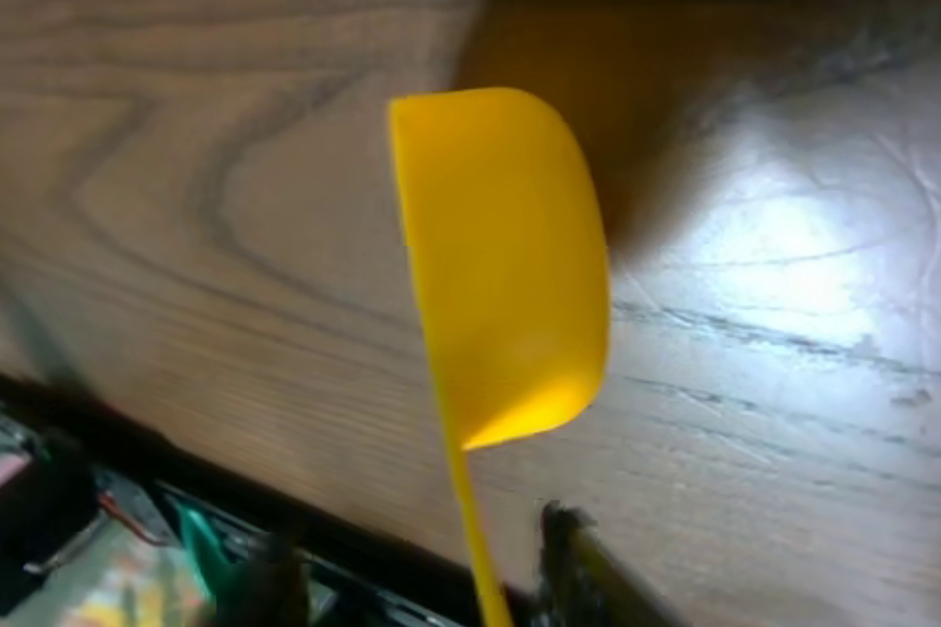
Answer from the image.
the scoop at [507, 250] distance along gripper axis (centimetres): 2.3
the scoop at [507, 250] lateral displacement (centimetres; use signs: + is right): +1.6
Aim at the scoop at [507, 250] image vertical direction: up
